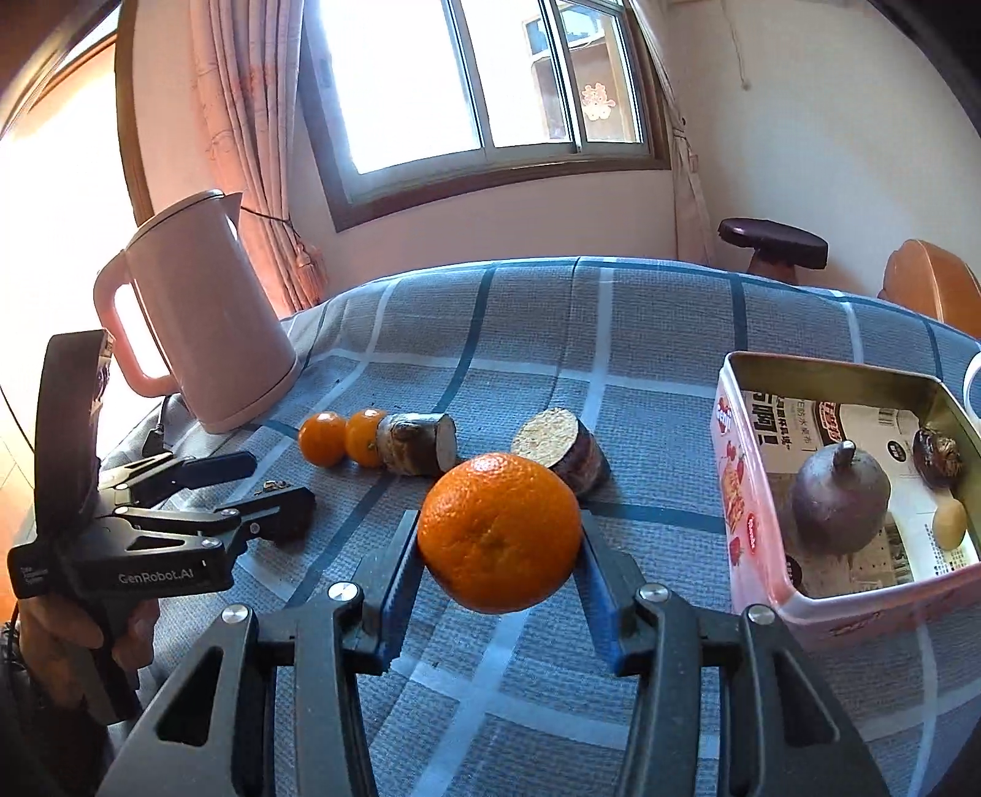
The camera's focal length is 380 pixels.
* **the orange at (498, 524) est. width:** 4.3 cm
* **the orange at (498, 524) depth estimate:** 9.1 cm
